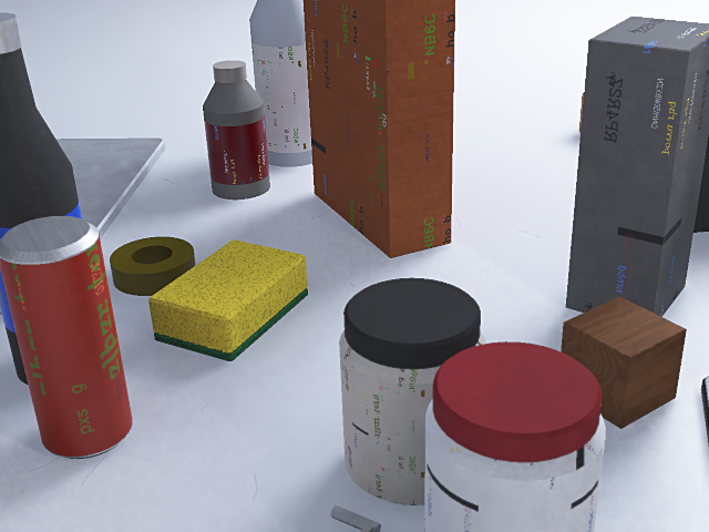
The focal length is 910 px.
Quick one: depth of the box near 639,163? Answer in a sentence.

Relative to the camera, the box near 639,163 sits at a depth of 58.2 cm.

Does the gap between the lens and the sponge near 228,299 exceed 30 cm?

Yes.

The jar near 513,442 nearer to the lens than the bottle near 235,134?

Yes.

From the camera's point of view, is the point at 180,248 or the point at 587,137 farther away? Answer in a sentence.

Comparing the point at 180,248 and the point at 587,137, the more distant object is the point at 180,248.

Camera-to-point at 473,402 range? Answer in a sentence.

The photo places the point at 473,402 at a depth of 38.3 cm.

which is nearer, the point at 409,100 or the point at 533,92
Answer in a sentence.

From the camera's viewpoint, the closer of the point at 409,100 and the point at 533,92 is the point at 409,100.

I want to know how far the point at 86,269 is from the camera. Answer in a sentence.

Along the camera's viewing axis, the point at 86,269 is 47.8 cm out.

